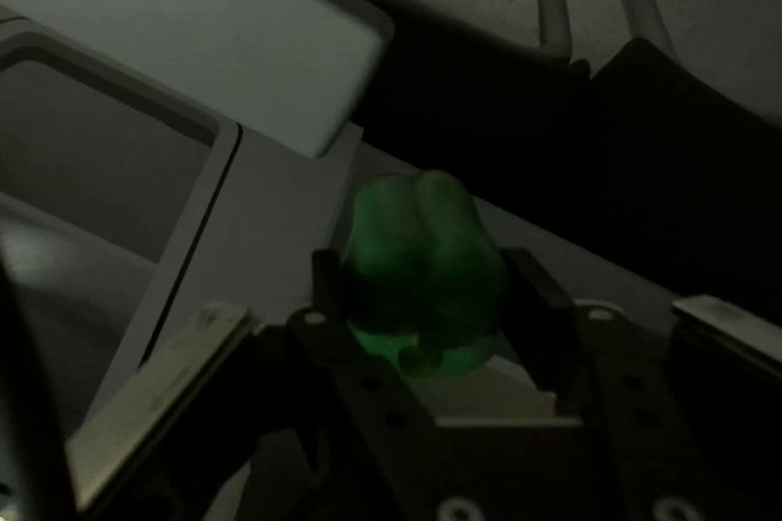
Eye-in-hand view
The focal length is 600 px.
What's the minimum gripper opening that fits around the dark-green pepper? Give it in mm.

about 43 millimeters

If I'm looking through this camera, how far away is the dark-green pepper? Give it in mm.

about 159 millimeters

